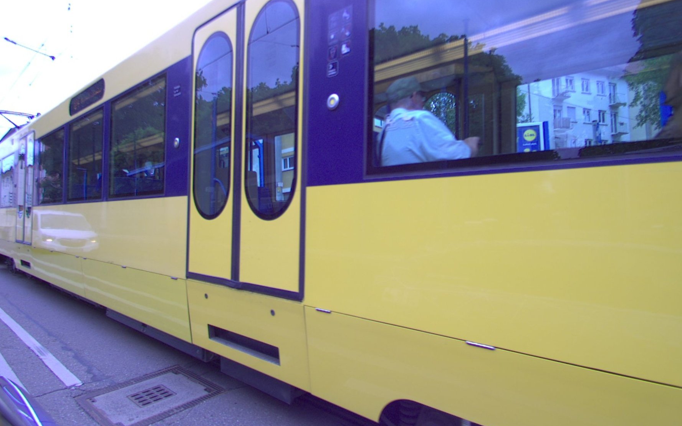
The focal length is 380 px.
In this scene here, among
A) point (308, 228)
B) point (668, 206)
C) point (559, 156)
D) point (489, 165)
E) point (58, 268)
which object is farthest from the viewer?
point (58, 268)

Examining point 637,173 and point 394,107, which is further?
point 394,107

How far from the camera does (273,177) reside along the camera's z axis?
2.38 meters

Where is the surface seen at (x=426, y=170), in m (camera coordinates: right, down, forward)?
(0.38, -0.18, 1.73)

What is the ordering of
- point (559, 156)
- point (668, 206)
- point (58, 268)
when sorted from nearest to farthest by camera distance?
point (668, 206)
point (559, 156)
point (58, 268)

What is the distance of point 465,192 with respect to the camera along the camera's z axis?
1.64 m

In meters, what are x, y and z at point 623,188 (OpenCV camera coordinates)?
(0.99, -0.08, 1.36)

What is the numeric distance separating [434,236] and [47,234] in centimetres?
689

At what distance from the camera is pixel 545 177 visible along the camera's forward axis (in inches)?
58.4

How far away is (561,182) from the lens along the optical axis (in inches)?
58.4

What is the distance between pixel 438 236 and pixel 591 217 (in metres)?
0.55

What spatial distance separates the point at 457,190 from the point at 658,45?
819 mm

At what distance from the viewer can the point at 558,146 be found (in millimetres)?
1458

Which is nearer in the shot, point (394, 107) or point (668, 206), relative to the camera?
point (668, 206)

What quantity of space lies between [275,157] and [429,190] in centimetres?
91

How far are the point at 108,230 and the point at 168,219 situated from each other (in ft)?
4.80

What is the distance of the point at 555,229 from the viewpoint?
1.45m

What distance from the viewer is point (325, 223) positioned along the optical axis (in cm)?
225

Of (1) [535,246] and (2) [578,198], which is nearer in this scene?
(2) [578,198]

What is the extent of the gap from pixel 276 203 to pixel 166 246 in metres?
1.70

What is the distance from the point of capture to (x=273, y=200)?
224 centimetres

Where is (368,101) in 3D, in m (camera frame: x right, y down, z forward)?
(0.14, -0.56, 1.99)

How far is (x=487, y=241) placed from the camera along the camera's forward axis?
165 centimetres
